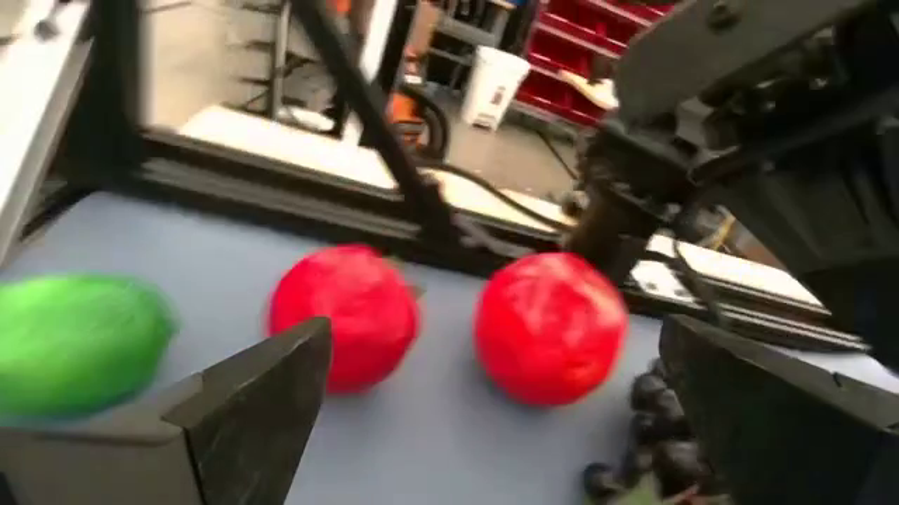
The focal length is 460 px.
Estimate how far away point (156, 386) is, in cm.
17.7
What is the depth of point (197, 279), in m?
0.226
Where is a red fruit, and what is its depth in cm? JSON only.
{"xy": [344, 286], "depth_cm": 17.6}
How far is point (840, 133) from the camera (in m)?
0.114
